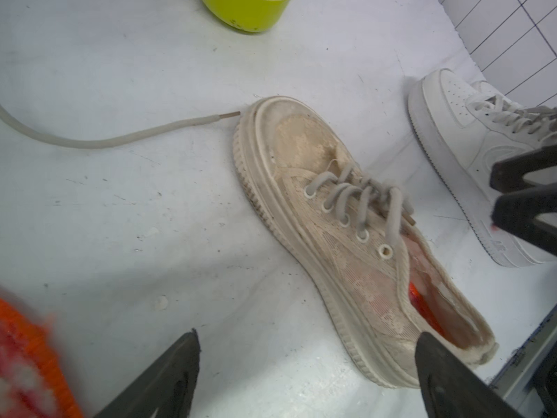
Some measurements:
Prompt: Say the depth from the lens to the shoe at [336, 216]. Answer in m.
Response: 0.149 m, roughly.

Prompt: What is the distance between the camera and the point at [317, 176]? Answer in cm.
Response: About 16.2 cm from the camera.

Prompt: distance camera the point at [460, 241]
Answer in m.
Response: Maybe 0.276 m.

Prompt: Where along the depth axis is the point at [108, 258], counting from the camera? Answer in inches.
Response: Roughly 6.3 in.

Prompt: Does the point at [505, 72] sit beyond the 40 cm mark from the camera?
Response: Yep.

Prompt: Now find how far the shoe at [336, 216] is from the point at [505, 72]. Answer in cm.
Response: roughly 67.2 cm

